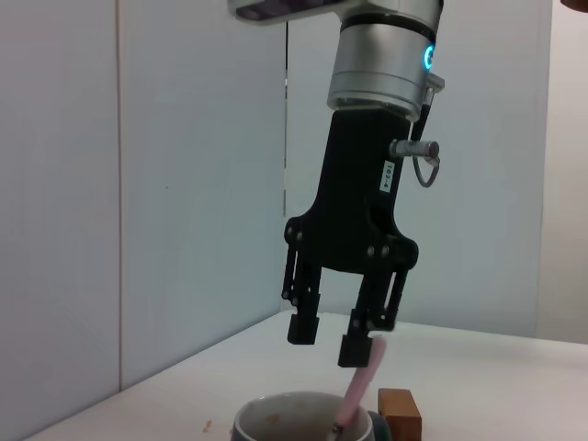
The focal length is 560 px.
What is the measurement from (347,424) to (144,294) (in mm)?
346

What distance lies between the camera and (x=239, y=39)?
2.568 feet

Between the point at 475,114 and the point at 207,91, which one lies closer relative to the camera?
the point at 207,91

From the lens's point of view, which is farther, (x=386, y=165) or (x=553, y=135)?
(x=553, y=135)

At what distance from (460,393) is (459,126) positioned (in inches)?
17.03

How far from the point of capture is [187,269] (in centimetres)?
69.6

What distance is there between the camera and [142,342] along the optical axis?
62.2 cm

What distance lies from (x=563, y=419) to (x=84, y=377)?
0.458 metres

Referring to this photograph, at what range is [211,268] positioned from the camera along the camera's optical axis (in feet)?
2.456

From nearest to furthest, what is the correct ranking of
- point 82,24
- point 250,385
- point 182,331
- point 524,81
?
1. point 82,24
2. point 250,385
3. point 182,331
4. point 524,81

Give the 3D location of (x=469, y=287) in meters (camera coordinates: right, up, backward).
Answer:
(0.283, -0.100, -0.876)

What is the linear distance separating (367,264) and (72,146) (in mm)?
337

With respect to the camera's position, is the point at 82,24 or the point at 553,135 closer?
the point at 82,24

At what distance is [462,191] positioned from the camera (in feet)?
2.855

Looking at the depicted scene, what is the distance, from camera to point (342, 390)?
1.979 ft

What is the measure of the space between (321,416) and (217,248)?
43.1 centimetres

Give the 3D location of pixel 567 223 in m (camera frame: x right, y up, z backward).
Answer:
(1.004, -0.003, -2.030)

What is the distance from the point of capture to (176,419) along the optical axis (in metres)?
0.528

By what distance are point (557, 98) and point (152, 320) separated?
179.4cm

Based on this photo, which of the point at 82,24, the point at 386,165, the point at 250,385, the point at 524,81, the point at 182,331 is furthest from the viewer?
the point at 524,81

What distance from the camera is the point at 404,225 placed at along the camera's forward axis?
0.901 m

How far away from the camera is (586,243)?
2019 mm

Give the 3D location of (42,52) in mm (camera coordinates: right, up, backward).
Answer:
(-208, 144, -479)
